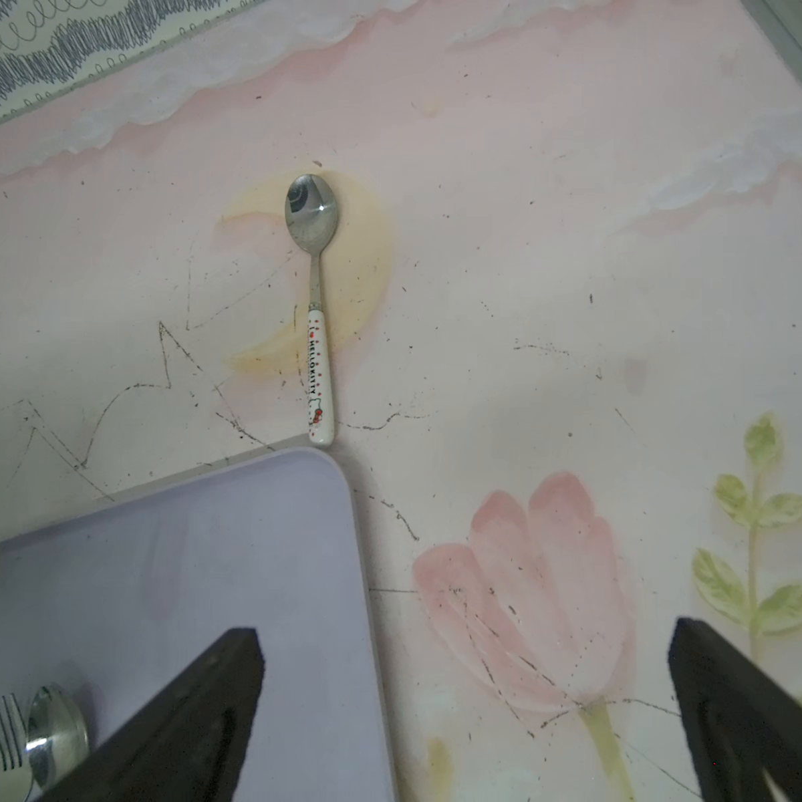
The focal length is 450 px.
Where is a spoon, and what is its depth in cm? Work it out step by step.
Position in the image: (313, 215)
Opposite edges: (312, 174), (312, 442)
Size in pixels = 442 - 174 = 268 px
Real size: about 16.7 cm
Distance from the camera = focal length * real size / size in pixels = 450 * 16.7 / 268 = 28.0 cm
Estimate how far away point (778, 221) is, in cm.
25.5
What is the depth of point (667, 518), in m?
0.222
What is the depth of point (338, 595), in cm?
23.7
